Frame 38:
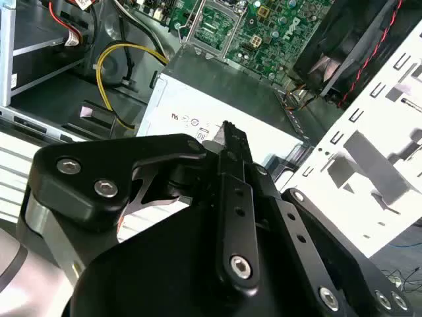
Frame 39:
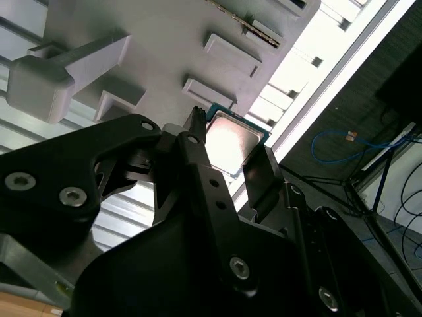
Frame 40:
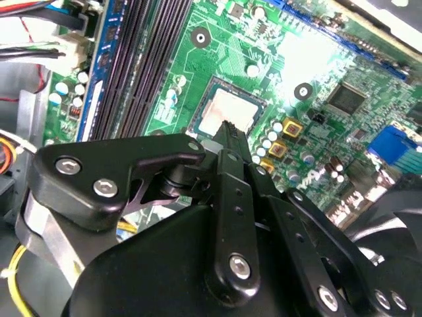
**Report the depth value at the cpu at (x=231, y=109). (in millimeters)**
175 mm

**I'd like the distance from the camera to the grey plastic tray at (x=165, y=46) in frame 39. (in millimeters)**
257 mm

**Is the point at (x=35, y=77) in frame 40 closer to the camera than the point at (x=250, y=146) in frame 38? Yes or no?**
yes

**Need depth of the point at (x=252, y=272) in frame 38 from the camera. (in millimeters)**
64 mm

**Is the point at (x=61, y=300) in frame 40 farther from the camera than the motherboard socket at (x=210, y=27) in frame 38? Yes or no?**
no

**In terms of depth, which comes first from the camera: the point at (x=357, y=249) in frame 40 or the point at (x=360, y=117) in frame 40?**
the point at (x=357, y=249) in frame 40

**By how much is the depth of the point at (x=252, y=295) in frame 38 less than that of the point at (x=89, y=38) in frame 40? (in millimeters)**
92 mm

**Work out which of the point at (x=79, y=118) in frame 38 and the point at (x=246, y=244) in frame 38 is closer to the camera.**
the point at (x=246, y=244) in frame 38

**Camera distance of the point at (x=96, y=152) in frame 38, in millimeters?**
87 mm

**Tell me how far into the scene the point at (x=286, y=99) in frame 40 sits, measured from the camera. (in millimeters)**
176 mm

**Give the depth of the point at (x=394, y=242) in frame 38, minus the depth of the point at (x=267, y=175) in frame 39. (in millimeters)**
1614 mm

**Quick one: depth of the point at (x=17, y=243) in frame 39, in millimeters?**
63 mm

